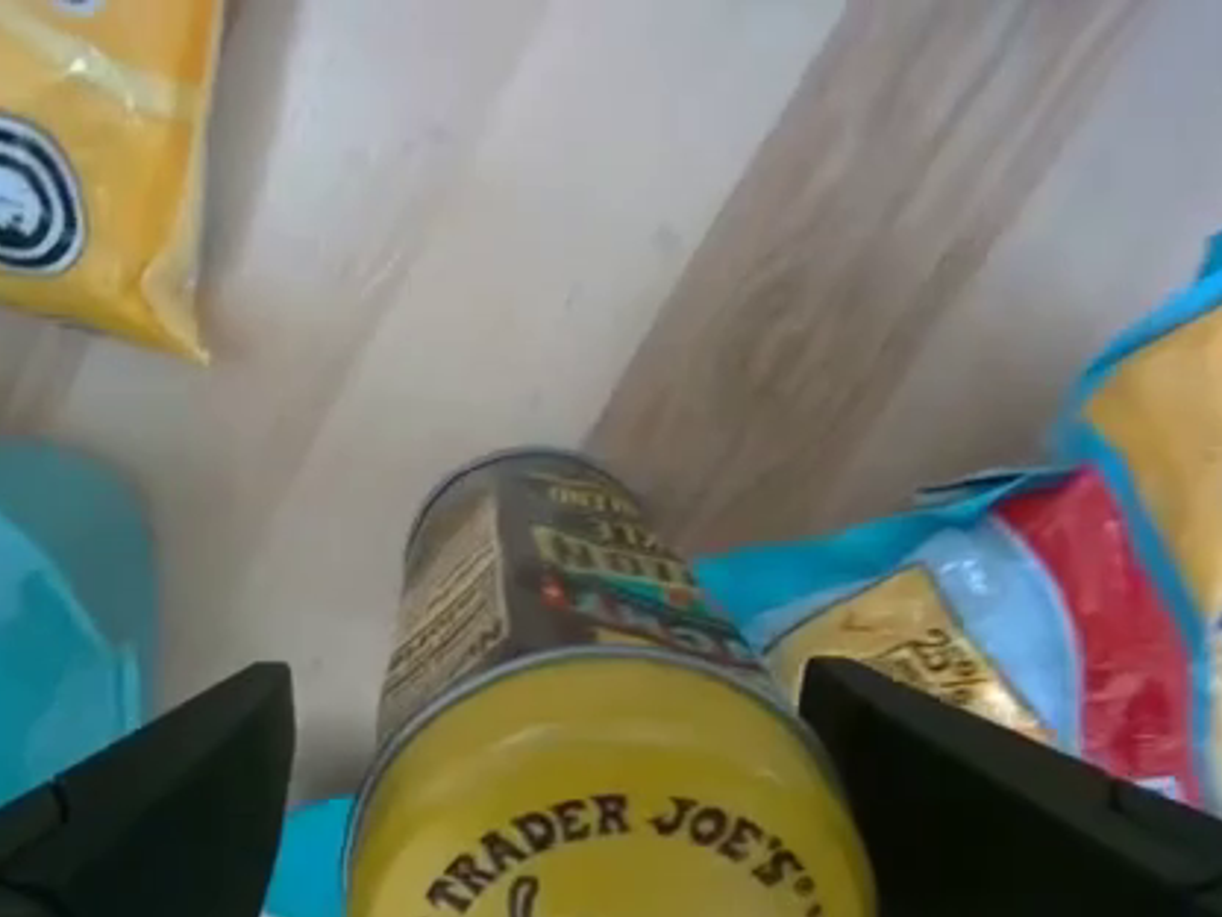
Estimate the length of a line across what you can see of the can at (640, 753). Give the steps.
True span ≈ 3.8 cm
Endpoints: (377, 753), (818, 753)
Span in pixels = 818 − 377 = 441 px
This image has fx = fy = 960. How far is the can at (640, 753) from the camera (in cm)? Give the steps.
Depth = focal length × true span / span in pixels = 960 × 3.8 / 441 = 8.3 cm
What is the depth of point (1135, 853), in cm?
6.3
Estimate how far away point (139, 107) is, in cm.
13.5
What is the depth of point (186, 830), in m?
0.075
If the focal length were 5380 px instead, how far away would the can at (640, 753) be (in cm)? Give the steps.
Depth = focal length × true span / span in pixels = 5380 × 3.8 / 441 = 46.4 cm
